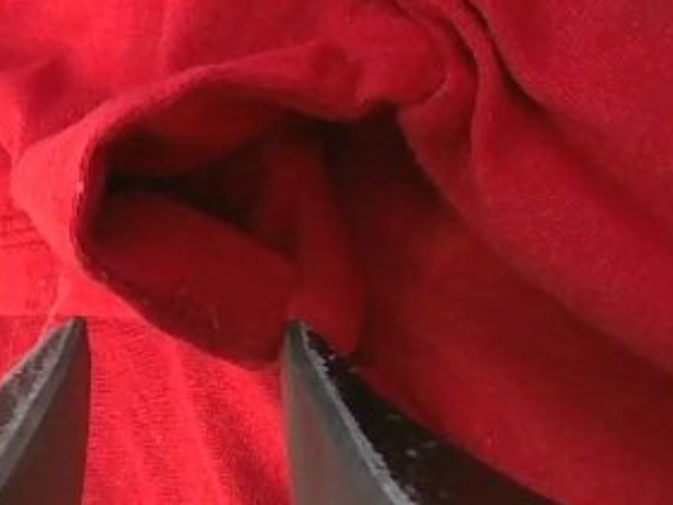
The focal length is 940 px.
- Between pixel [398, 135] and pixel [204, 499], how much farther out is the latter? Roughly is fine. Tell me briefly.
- Around 39 mm, I think.
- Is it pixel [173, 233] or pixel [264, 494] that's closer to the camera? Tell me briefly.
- Pixel [173, 233] is closer.
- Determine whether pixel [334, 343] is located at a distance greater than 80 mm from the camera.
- Yep.
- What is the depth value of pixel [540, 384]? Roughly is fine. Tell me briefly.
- Roughly 148 mm from the viewpoint.
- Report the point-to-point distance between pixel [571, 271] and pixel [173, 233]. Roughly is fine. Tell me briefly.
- About 62 mm.
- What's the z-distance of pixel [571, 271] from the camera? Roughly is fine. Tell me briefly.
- It's about 134 mm away.
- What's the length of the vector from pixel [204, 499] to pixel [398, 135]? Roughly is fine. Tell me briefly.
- I'd say 90 mm.
